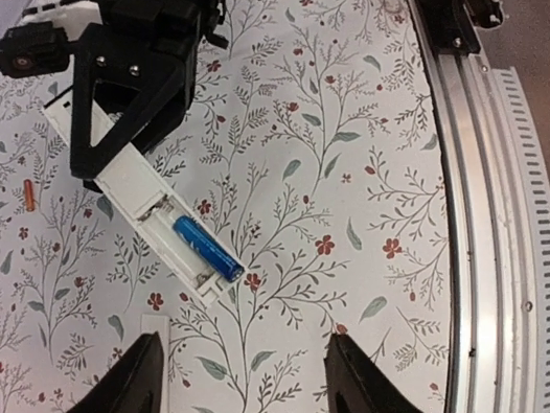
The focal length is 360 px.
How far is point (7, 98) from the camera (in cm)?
48.7
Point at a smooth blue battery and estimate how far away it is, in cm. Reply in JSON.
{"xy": [187, 229], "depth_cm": 17.6}
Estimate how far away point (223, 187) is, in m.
0.358
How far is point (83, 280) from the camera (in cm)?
34.1
